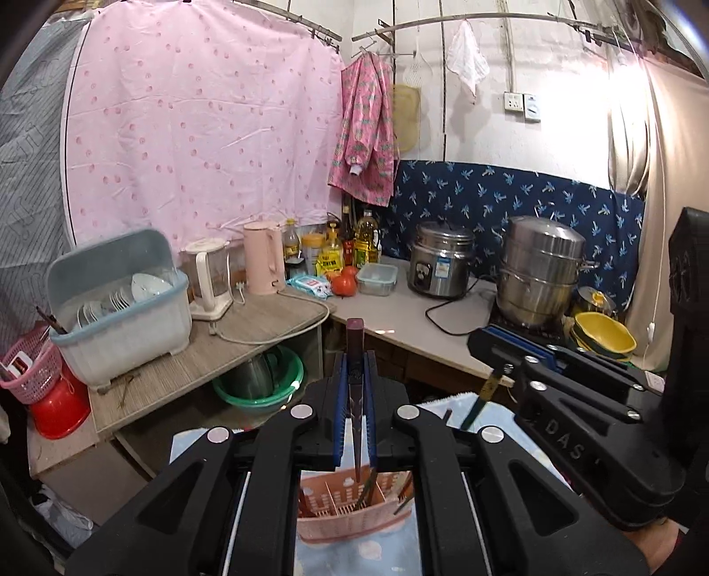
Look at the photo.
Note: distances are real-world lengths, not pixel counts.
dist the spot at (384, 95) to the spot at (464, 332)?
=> The distance is about 1078 millimetres.
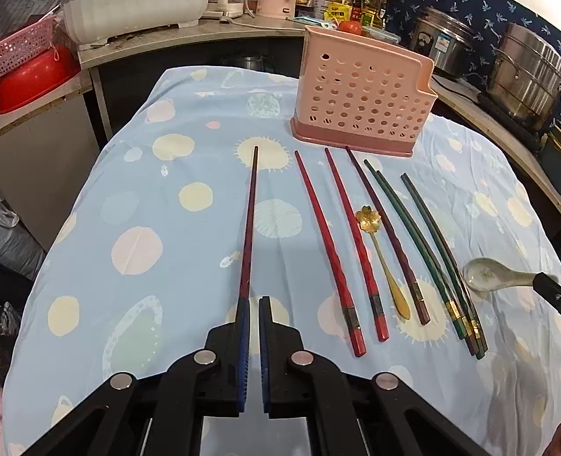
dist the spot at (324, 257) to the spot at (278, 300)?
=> The distance is about 60 millimetres.
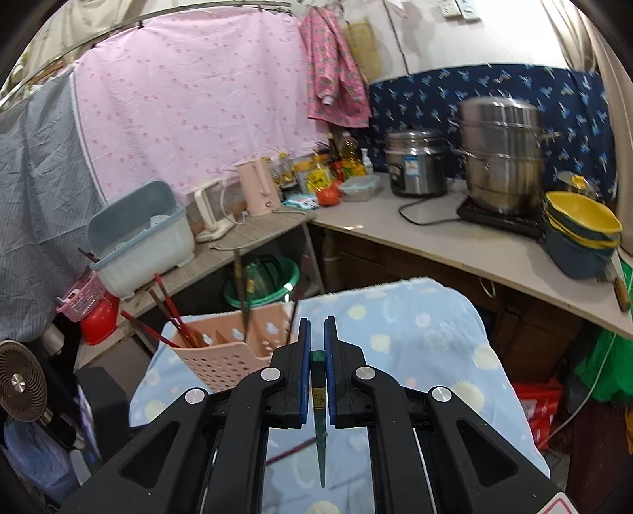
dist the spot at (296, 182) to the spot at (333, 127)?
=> The distance is about 396 millimetres.
